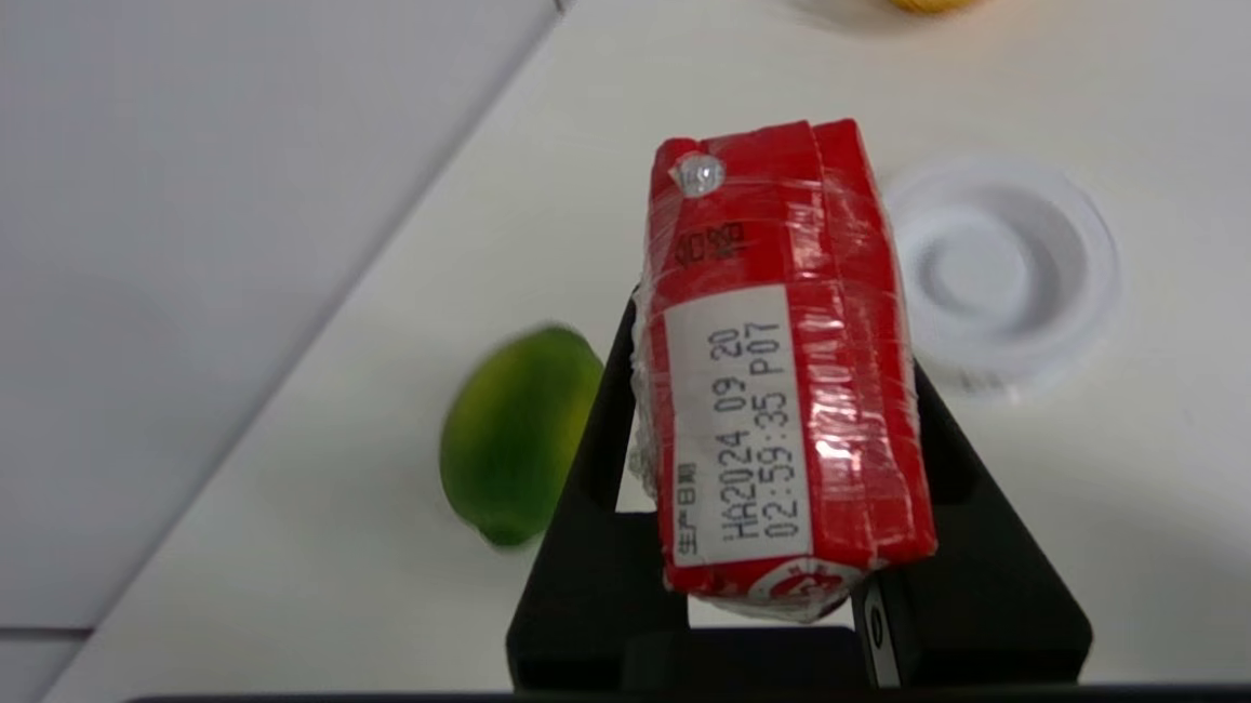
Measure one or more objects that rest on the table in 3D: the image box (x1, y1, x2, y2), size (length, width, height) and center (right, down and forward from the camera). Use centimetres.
white plastic lid: [883, 156, 1120, 398]; [12.2, 9.3, 1.8]; [17.2, -4.0, 29.7] cm

